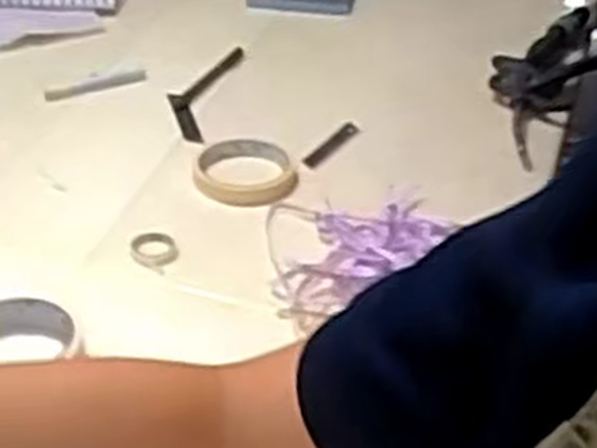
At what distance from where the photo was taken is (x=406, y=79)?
1106 mm

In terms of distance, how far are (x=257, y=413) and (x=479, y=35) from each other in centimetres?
91.0

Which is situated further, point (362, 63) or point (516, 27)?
point (516, 27)

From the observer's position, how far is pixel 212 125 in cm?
101.3

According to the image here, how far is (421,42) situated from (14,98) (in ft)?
1.41

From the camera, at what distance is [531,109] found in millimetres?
1047

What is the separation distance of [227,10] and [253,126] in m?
0.26

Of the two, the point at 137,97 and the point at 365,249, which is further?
the point at 137,97

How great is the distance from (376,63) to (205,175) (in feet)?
0.88

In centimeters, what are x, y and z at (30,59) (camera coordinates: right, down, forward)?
(-28.2, -17.4, 112.1)

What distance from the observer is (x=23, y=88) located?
1074mm

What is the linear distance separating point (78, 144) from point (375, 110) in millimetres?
285

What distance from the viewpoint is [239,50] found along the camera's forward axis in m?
1.12

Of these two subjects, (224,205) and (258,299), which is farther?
(224,205)

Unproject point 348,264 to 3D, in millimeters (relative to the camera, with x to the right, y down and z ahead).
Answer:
(37, 31, 838)

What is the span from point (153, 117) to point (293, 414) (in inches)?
30.02

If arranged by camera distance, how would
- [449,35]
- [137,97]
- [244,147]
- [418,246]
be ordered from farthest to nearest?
[449,35] > [137,97] > [244,147] > [418,246]

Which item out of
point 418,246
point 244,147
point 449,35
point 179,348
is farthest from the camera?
point 449,35

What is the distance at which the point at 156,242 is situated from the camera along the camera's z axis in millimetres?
868

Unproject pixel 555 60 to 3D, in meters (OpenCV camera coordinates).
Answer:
(0.250, -0.160, 1.108)

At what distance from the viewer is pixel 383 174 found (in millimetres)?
970

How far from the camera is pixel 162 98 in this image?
3.565 ft

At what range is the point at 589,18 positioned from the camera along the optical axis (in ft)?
3.86
